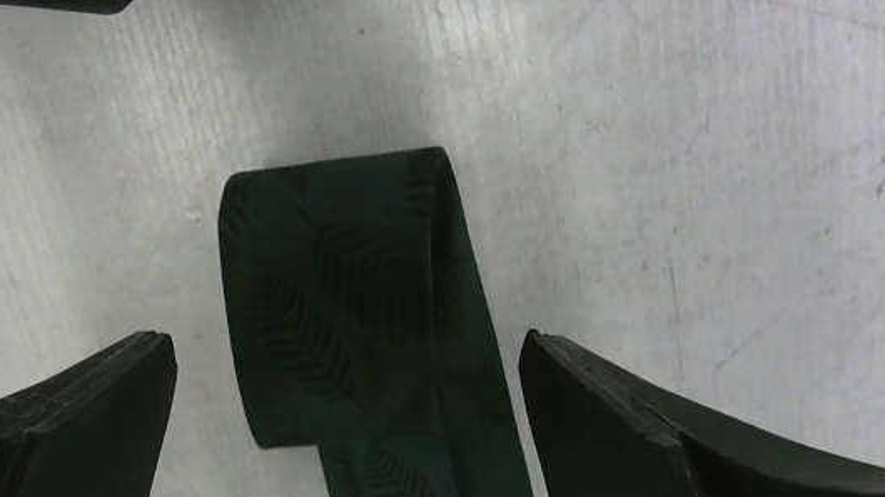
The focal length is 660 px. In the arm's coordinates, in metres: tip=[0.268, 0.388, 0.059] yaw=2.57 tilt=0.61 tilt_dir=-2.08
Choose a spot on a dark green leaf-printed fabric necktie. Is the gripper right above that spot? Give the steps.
Dark green leaf-printed fabric necktie: pixel (368, 352)
Going straight down, the gripper lands at: (335, 329)
Gap right in the picture ≈ 0.008 m
Gap up in the picture ≈ -0.005 m
Picture right, in the arm's axes = (cos(yaw), sin(yaw)) = (cos(2.57), sin(2.57)) = (-0.841, 0.541)
Picture up, in the arm's axes = (-sin(yaw), cos(yaw)) = (-0.541, -0.841)
Move = gap right × picture right + gap up × picture up = 0.008 × (-0.841, 0.541) + (-0.005) × (-0.541, -0.841) = (-0.004, 0.009) m
Target = tip + move = (0.268, 0.388) + (-0.004, 0.009) = (0.264, 0.397) m
Distance to move = √((-0.004)² + 0.009²) = 0.010 m
Lined up (within 0.02 m)? 0.010 < 0.02, so yes
